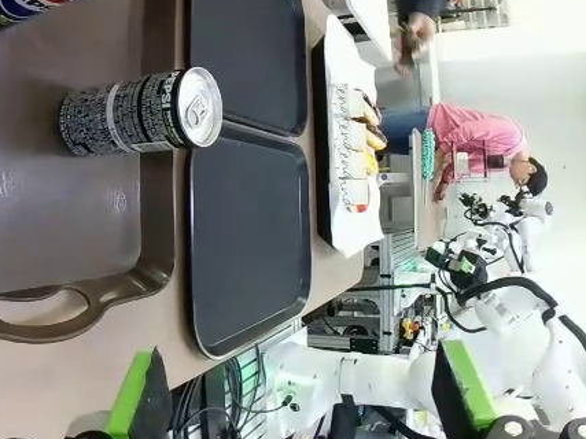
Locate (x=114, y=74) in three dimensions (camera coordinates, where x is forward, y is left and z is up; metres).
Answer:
(0.393, 0.152, 0.123)

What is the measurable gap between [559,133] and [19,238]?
437.3 cm

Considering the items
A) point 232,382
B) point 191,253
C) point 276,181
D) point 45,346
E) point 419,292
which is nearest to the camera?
point 45,346

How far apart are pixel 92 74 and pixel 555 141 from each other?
4289 mm

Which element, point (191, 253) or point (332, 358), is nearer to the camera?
point (191, 253)

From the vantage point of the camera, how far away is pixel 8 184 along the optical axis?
11.62 inches

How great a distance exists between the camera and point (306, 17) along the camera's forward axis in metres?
0.83

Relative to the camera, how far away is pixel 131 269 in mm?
414

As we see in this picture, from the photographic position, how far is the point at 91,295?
35.4 centimetres

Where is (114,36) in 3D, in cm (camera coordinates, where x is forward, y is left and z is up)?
(39.1, 15.4, 15.8)

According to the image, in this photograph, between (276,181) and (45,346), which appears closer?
(45,346)

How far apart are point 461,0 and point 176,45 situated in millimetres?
4113

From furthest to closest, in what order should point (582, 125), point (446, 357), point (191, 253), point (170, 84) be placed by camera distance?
point (582, 125) → point (191, 253) → point (170, 84) → point (446, 357)

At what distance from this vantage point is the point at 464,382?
10.5 cm

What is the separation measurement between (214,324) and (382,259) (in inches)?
84.81

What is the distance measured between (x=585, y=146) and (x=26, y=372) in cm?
441.2

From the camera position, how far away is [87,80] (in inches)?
14.29

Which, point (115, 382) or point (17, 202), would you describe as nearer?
point (17, 202)

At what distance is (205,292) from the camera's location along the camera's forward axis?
1.745 feet

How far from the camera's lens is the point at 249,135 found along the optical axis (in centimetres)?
63.4

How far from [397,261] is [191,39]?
2.27 metres

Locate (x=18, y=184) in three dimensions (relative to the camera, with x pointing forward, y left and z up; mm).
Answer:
(304, 187, 22)

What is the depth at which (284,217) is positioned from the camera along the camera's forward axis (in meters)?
0.74
